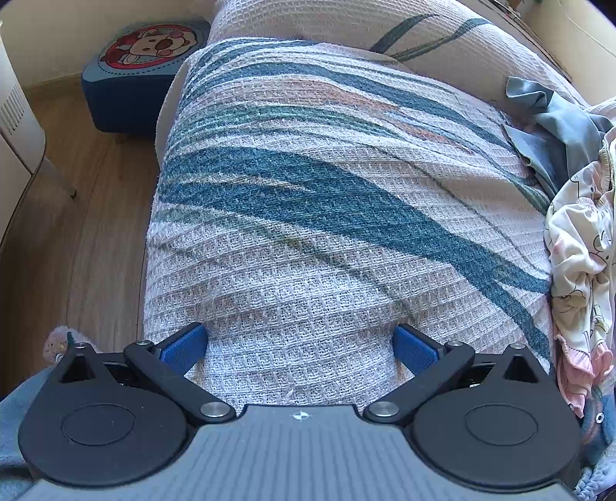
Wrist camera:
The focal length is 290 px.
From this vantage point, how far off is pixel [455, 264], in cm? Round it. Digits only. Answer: 16
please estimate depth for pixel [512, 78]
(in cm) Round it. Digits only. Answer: 28
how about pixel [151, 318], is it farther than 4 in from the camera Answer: Yes
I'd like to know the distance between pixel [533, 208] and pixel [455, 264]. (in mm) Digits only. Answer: 180
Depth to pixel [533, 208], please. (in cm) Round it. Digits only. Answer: 23
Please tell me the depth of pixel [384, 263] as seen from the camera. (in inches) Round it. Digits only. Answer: 6
